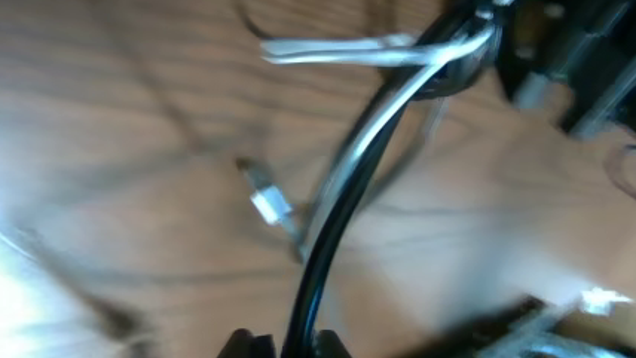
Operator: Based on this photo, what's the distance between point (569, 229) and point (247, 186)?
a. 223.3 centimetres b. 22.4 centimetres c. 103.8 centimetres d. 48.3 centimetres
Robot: d. 48.3 centimetres
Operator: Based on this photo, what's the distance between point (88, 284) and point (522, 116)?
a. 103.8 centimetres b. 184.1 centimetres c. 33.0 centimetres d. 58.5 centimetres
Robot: c. 33.0 centimetres
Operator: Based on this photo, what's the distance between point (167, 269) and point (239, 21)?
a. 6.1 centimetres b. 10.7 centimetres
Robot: b. 10.7 centimetres
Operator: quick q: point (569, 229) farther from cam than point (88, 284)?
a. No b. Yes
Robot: b. Yes
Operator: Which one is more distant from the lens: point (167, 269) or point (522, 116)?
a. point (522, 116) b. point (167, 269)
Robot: a. point (522, 116)
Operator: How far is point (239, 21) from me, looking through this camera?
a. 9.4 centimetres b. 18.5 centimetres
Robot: b. 18.5 centimetres
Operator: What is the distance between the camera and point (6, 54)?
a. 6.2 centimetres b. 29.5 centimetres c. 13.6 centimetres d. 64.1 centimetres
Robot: c. 13.6 centimetres
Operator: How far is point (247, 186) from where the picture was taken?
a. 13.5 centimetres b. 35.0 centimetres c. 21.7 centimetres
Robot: c. 21.7 centimetres
